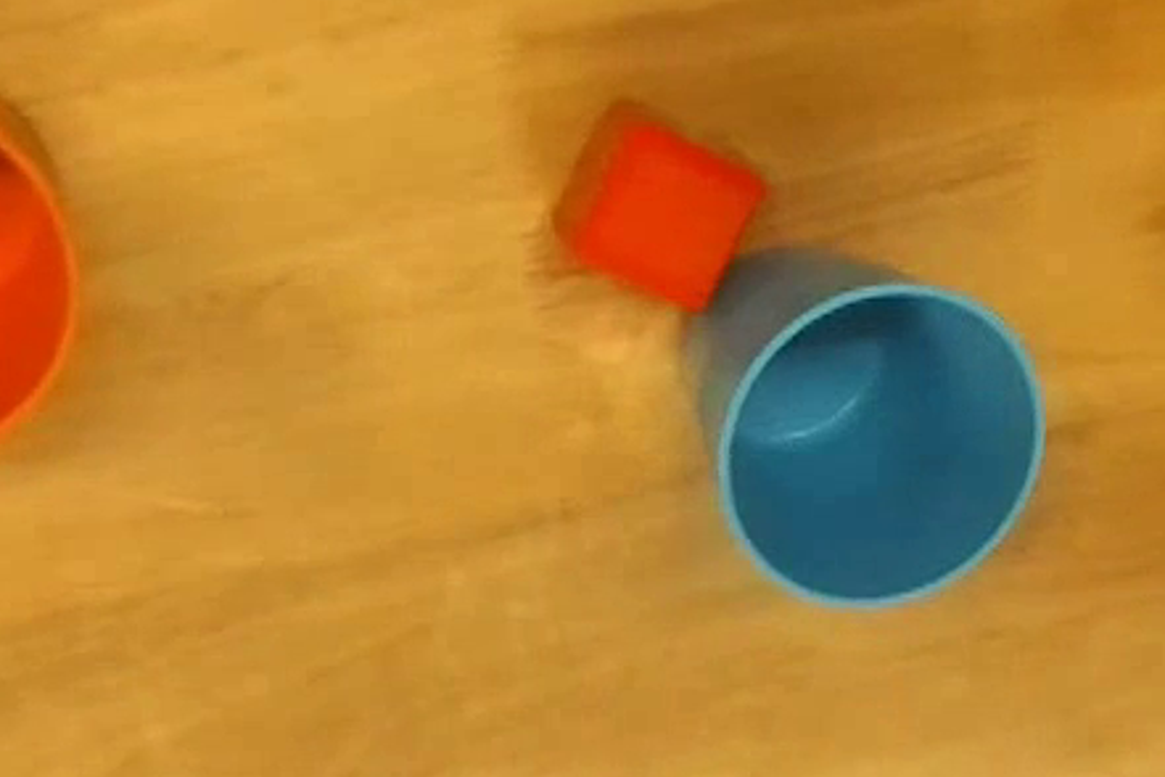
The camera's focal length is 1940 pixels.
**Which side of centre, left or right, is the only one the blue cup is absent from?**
Left

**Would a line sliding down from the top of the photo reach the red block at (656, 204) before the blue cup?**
Yes

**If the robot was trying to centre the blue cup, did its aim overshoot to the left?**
Yes

